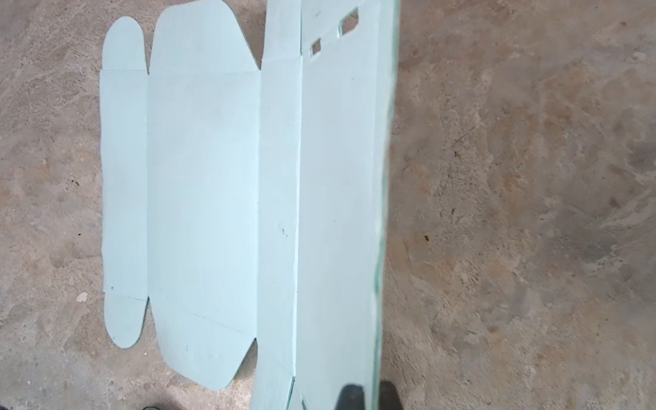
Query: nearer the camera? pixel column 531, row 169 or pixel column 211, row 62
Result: Closer: pixel column 531, row 169
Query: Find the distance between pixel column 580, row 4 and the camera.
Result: 9.5 in or so.
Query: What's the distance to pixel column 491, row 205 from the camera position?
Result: It's roughly 9.5 in from the lens.
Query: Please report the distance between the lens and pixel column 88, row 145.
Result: Its depth is about 13.8 in.
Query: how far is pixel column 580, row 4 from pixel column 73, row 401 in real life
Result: Just about 16.5 in.
